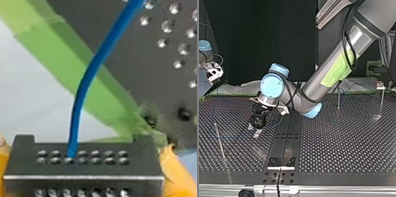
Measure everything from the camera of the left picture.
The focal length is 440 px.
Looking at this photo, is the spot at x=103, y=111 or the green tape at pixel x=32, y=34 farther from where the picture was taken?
The farther one is the spot at x=103, y=111.
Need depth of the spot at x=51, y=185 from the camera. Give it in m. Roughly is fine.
That's 0.11 metres.
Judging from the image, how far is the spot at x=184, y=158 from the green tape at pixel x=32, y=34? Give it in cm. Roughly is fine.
About 16 centimetres.
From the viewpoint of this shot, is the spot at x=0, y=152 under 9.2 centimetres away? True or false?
False.
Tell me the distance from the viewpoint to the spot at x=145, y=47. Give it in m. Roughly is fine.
About 0.28 metres.
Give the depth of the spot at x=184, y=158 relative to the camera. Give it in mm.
356 millimetres or so.
